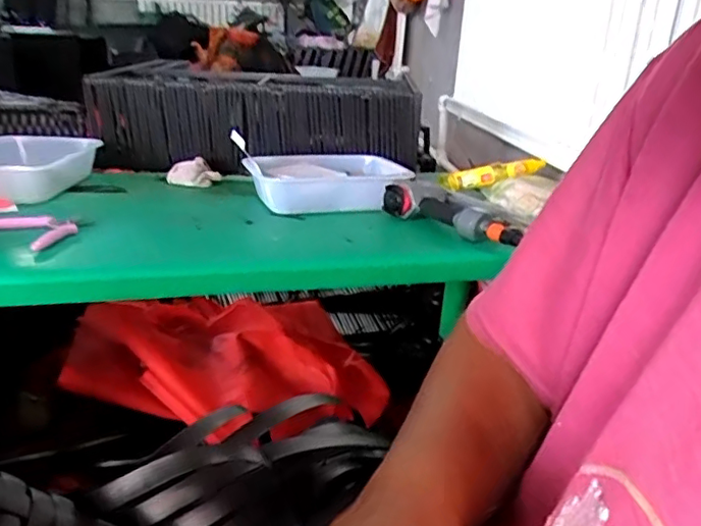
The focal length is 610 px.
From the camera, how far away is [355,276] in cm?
87.1

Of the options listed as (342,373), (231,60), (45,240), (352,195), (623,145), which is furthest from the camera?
(231,60)

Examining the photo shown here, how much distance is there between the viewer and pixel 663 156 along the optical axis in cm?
22.5

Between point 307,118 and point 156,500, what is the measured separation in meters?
1.20

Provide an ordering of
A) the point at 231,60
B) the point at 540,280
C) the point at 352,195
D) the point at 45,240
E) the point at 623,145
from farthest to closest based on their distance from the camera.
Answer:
the point at 231,60 → the point at 352,195 → the point at 45,240 → the point at 540,280 → the point at 623,145

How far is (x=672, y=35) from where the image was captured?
91.3 cm

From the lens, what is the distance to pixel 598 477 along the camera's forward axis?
7.26 inches

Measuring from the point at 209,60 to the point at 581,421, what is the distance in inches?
98.67

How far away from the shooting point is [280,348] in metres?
1.25

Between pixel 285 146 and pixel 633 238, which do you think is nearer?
pixel 633 238

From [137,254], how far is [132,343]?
0.32 metres

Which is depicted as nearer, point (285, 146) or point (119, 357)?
point (119, 357)

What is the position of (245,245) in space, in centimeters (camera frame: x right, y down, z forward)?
(-16.0, -2.7, 92.3)

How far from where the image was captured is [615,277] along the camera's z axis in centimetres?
24.3

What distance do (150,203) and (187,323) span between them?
0.36 meters

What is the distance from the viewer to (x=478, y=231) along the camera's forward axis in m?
0.96

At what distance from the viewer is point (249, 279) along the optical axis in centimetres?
82.9

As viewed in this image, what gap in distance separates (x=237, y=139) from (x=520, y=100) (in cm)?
64.2

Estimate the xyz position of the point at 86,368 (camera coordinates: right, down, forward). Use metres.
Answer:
(-0.488, 0.195, 1.122)

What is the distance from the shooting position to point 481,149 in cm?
172.3

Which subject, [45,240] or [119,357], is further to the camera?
[119,357]

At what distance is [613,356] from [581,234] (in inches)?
2.74

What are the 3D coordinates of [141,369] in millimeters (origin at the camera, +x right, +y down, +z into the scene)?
(-404, 205, 1172)
